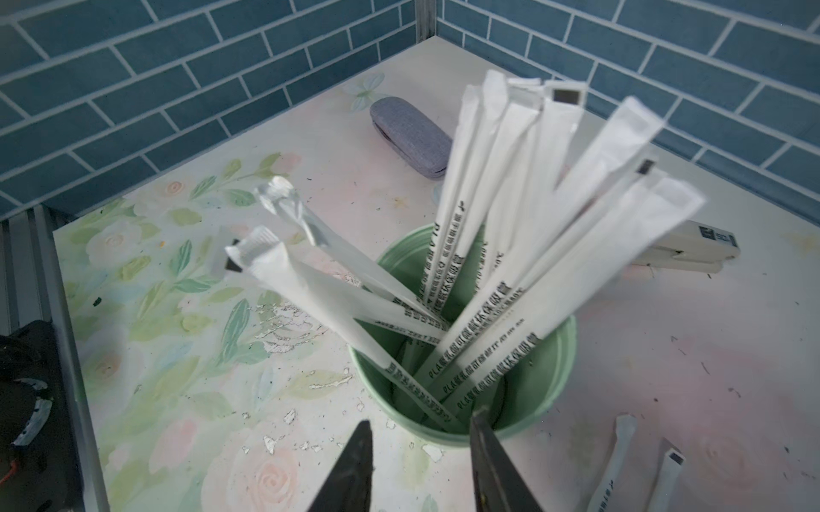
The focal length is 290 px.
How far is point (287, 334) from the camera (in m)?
0.298
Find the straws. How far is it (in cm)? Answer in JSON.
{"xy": [510, 200], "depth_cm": 13.9}
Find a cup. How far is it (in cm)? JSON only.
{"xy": [561, 355], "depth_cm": 13.5}
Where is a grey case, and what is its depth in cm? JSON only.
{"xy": [410, 132], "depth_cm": 39.3}
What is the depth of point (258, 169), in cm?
42.3
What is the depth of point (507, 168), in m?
0.135
